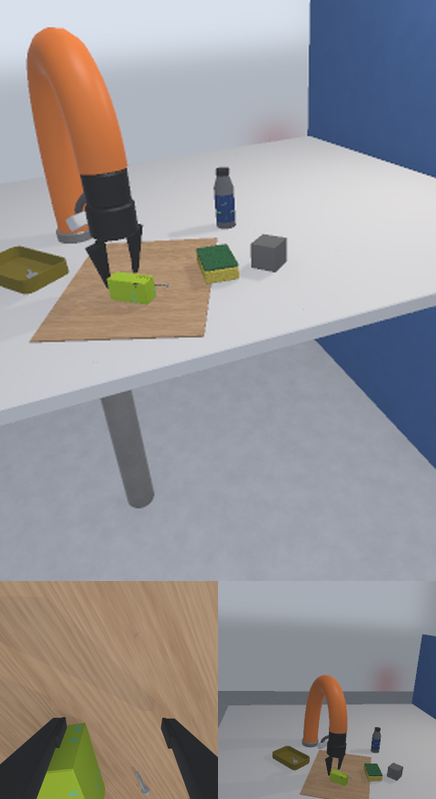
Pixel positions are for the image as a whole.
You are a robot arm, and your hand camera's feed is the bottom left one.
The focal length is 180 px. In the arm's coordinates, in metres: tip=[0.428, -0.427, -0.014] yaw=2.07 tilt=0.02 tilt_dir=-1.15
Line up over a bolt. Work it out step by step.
Bolt: pixel (144, 788)
Where the gripper would land: (114, 712)
Error right in the image ≈ 0.027 m
Error up in the image ≈ -0.073 m
Image right, in the arm's axes = (cos(yaw), sin(yaw)) = (cos(2.07), sin(2.07)) = (-0.479, 0.878)
Image up, in the arm's axes = (-sin(yaw), cos(yaw)) = (-0.878, -0.479)
Move = error right * image right + error up * image up = 0.027 * (-0.479, 0.878) + (-0.073) * (-0.878, -0.479) = (0.051, 0.059) m
New position = tip + move = (0.428, -0.427) + (0.051, 0.059) = (0.479, -0.368) m
Distance to move = sqrt(0.051^2 + 0.059^2) = 0.078 m
Lined up to begin with (within 0.02 m)? 0.078 >= 0.02, so no
